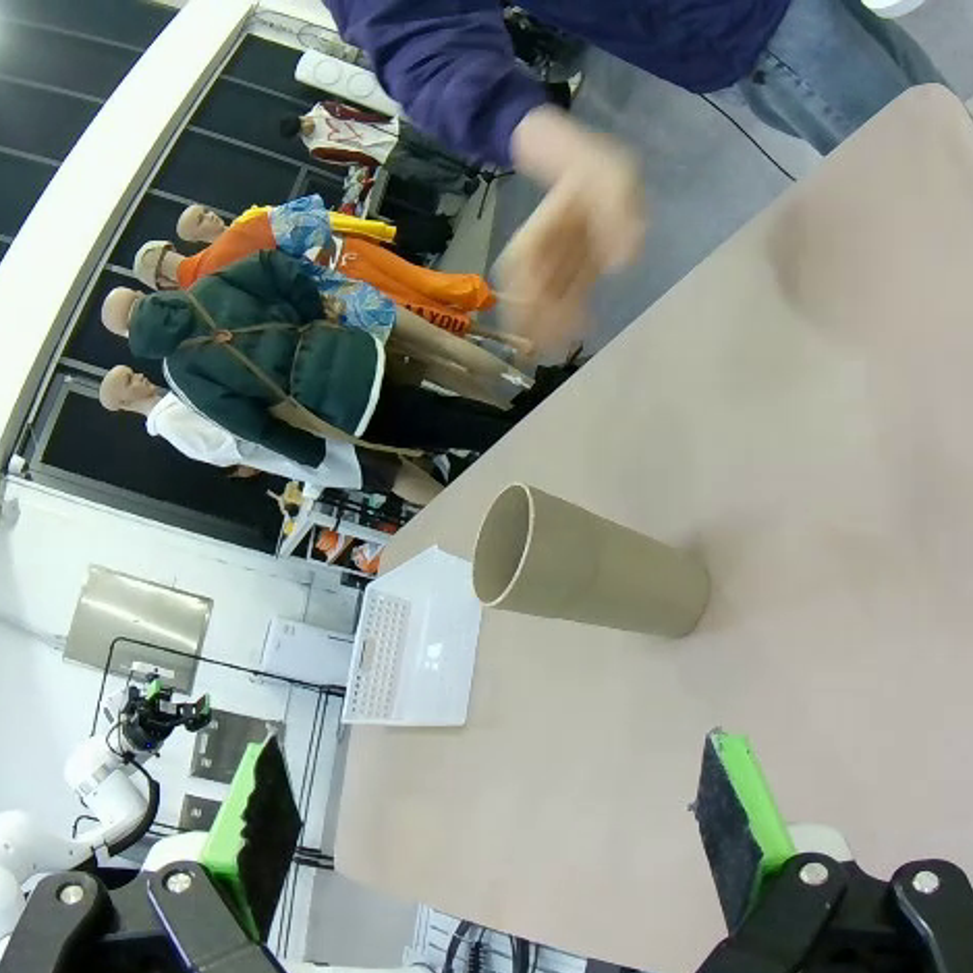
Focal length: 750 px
max dimension of the cup at (588, 567) (cm) = 17.1
the cup at (588, 567) breadth (cm) = 7.2
range to the basket at (378, 650) (cm) = 104.5
the cup at (588, 567) observed depth (cm) = 48.0
